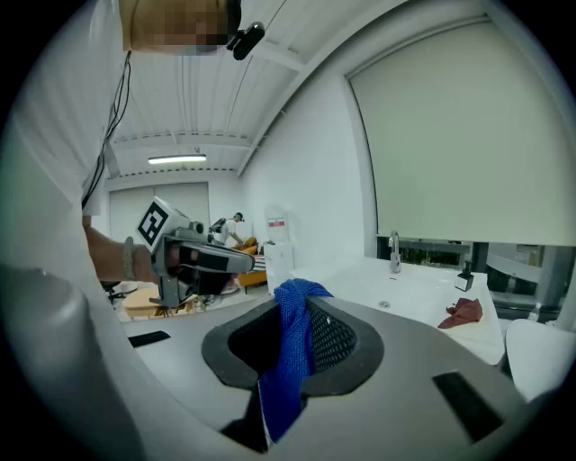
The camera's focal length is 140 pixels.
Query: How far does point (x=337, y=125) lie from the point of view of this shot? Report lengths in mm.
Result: Approx. 958 millimeters
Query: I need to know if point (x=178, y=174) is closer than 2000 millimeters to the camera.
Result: No
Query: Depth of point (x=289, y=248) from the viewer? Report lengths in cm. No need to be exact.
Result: Approx. 164 centimeters
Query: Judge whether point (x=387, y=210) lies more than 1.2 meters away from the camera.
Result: No
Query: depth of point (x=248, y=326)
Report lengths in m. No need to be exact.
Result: Approx. 0.06 meters
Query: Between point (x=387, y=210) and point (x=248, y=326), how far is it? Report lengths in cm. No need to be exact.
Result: Approx. 111 centimeters
